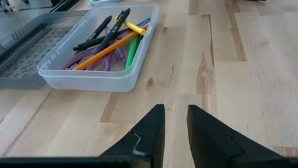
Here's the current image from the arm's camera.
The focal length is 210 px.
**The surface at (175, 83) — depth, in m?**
approximately 0.268 m

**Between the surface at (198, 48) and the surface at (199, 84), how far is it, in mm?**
approximately 82 mm

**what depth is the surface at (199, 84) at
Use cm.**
approximately 26.0 cm

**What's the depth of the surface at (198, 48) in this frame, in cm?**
approximately 31.9 cm

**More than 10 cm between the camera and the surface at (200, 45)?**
yes

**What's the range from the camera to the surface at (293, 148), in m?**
approximately 0.181 m

